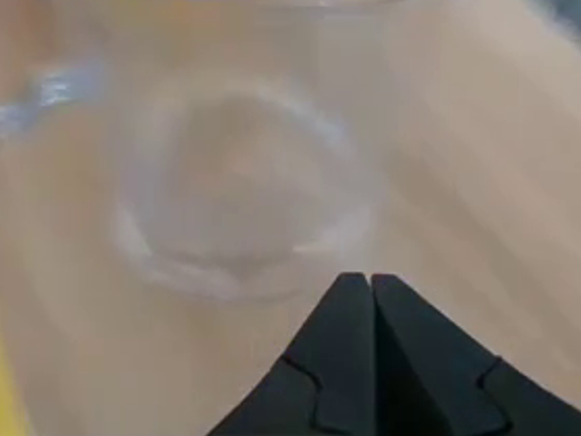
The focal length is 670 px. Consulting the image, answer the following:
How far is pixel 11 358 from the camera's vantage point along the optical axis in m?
0.280

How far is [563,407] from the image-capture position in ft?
0.210

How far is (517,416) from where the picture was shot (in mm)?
63

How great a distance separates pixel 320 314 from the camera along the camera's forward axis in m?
0.089

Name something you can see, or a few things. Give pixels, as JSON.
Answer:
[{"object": "small clear cup", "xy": [247, 194]}]

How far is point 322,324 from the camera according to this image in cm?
8.6
